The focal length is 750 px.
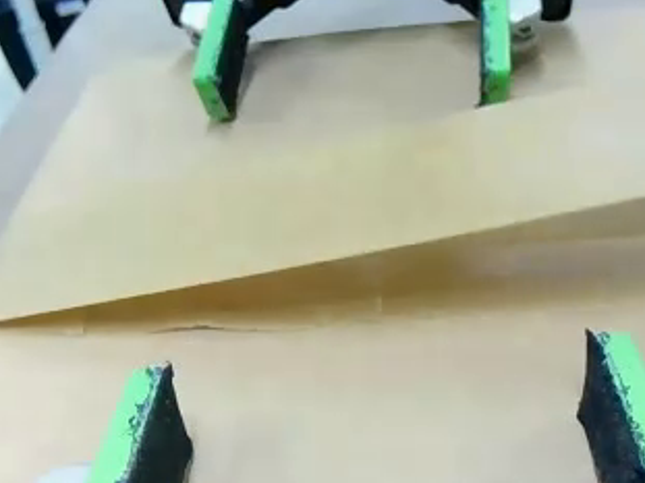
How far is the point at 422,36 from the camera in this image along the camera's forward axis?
0.27 m

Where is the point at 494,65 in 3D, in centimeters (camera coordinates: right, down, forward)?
(5.0, -5.1, 21.3)

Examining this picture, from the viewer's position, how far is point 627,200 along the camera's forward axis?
175 millimetres

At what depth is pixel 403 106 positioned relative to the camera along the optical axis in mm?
237

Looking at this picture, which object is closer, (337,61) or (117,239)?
(117,239)

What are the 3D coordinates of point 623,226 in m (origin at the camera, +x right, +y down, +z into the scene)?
(0.077, -0.003, 0.182)

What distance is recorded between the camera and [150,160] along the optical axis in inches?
9.32

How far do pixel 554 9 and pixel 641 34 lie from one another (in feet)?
0.13

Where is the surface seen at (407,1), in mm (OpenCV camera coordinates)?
(61, -173, 523)

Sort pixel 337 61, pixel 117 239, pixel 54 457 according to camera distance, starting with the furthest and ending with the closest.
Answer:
pixel 337 61, pixel 117 239, pixel 54 457

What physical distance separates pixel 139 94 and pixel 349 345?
14.1 cm

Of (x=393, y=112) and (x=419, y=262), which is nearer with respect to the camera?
(x=419, y=262)

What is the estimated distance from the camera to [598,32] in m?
0.25

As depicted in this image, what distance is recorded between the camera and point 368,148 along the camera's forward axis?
0.21 meters

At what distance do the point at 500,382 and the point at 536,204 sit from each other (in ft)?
0.16

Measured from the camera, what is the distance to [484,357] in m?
0.16

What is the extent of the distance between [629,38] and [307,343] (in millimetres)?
161

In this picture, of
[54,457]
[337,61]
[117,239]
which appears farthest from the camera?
[337,61]

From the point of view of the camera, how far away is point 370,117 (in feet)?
0.77

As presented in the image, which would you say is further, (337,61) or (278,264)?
(337,61)

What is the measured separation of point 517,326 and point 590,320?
0.061 ft

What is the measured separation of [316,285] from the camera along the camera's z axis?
0.19 meters

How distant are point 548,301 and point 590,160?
4.1cm
